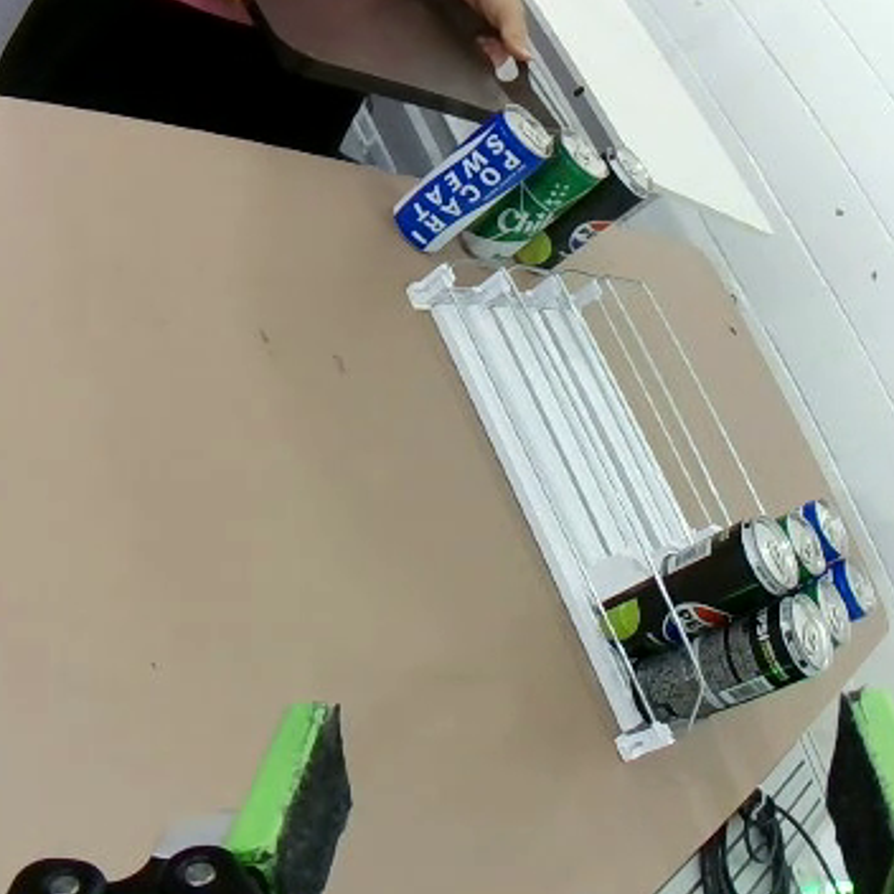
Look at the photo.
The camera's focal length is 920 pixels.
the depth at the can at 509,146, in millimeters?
Around 655 mm.
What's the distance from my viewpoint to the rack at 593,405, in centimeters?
About 79.8 cm.
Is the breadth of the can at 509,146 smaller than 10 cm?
Yes.
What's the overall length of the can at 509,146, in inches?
Looks like 5.6 in.
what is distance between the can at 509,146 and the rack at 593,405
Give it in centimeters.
About 24.7 cm apart.
